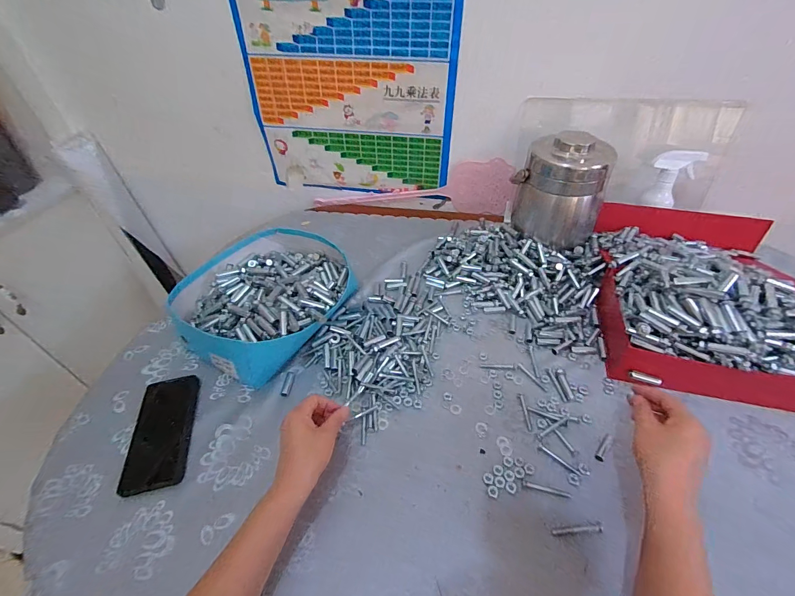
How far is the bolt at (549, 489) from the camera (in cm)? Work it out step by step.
Endpoints: (521, 483), (571, 496)
Real size: about 6.3 cm
Size in pixels = sqrt((571 - 521)^2 + (496 - 483)^2) = 52 px
Focal length: about 360 px
Distance = focal length * real size / size in pixels = 360 * 6.3 / 52 = 43.6 cm
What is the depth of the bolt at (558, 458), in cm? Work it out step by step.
Endpoints: (537, 446), (583, 476)
Real size: about 7.1 cm
Size in pixels = sqrt((583 - 537)^2 + (476 - 446)^2) = 55 px
Distance = focal length * real size / size in pixels = 360 * 7.1 / 55 = 46.5 cm
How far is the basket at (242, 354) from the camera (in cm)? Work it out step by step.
Endpoints: (321, 236), (200, 358)
Real size: about 31.4 cm
Size in pixels = sqrt((321 - 200)^2 + (358 - 236)^2) = 172 px
Distance = focal length * real size / size in pixels = 360 * 31.4 / 172 = 65.7 cm
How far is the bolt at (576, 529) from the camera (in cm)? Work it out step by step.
Endpoints: (551, 534), (602, 527)
Real size: about 5.9 cm
Size in pixels = sqrt((602 - 551)^2 + (534 - 527)^2) = 51 px
Distance = focal length * real size / size in pixels = 360 * 5.9 / 51 = 41.6 cm
